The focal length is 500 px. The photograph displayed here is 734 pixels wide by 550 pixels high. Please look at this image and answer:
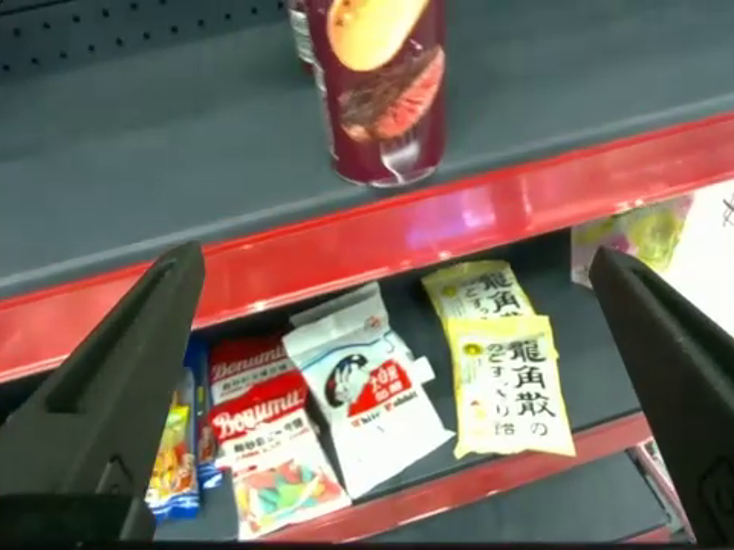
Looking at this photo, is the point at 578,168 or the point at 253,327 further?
the point at 253,327

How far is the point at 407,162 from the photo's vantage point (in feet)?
0.84

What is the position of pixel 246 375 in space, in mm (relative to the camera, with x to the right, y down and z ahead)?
(-157, 132, 658)

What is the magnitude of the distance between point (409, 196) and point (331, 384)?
393 millimetres

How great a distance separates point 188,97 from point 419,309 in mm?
443

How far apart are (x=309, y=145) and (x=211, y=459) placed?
0.45m

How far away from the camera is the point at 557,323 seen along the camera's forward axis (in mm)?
689

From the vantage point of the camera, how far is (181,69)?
0.42 metres

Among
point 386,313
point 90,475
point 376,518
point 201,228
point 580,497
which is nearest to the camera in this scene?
point 90,475

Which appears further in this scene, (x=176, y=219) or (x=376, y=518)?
(x=376, y=518)

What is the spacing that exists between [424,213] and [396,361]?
382 mm

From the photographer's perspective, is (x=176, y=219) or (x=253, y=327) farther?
(x=253, y=327)

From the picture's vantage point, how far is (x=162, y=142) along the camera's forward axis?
1.085ft

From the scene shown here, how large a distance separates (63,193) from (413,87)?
0.727 ft

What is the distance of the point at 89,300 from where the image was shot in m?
0.25

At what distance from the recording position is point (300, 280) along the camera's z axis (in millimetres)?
263

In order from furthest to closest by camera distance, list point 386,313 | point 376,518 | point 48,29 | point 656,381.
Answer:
point 386,313, point 376,518, point 48,29, point 656,381

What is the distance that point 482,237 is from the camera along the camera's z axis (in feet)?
0.91

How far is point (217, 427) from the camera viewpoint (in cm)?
59.6

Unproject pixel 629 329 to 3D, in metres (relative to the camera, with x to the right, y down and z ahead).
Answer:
(0.058, 0.012, 0.112)

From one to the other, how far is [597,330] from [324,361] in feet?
1.21

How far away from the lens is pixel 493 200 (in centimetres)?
27.0

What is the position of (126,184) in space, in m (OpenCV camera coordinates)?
(-0.143, -0.054, 0.300)
